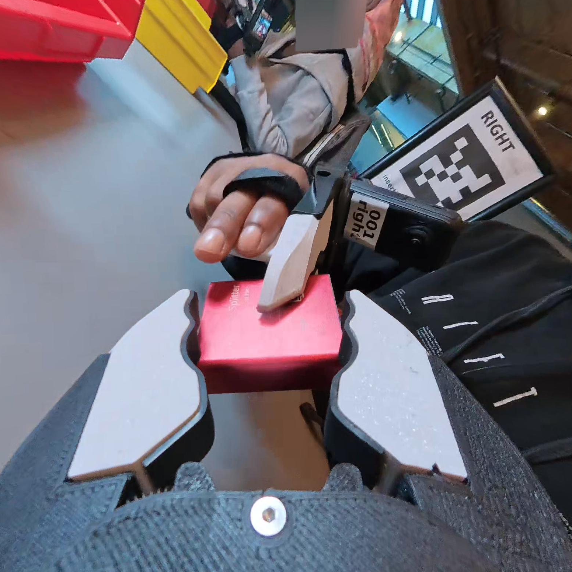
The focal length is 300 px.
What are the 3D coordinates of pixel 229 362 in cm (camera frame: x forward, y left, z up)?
(11.1, 2.2, -3.0)

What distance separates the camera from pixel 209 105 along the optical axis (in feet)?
2.208

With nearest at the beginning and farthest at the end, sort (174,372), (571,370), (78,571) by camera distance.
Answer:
(78,571) → (174,372) → (571,370)

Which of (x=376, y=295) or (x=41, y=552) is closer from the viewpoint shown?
(x=41, y=552)

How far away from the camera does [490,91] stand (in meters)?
0.658

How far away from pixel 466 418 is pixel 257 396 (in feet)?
0.633

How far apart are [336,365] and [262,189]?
0.362 ft

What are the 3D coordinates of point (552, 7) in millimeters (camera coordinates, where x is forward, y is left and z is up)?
(3626, -2804, 2914)

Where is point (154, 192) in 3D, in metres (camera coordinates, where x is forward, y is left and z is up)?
(0.290, 0.129, 0.088)

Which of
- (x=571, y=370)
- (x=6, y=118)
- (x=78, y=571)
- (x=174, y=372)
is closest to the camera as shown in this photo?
(x=78, y=571)

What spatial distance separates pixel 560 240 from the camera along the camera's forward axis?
4.566 meters

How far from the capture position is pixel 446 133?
69.0 centimetres

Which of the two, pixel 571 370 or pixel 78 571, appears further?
pixel 571 370

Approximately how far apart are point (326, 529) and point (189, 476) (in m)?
0.027

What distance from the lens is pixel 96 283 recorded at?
180 mm

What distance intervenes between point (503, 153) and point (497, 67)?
18.303ft

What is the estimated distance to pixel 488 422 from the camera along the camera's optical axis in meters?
0.070

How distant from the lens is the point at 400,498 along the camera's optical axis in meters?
0.059

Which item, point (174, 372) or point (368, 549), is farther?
point (174, 372)

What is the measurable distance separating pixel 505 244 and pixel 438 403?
37.8 cm

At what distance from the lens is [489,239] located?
39.6 centimetres

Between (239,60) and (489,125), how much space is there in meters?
0.622

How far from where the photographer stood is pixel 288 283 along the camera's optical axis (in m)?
0.134
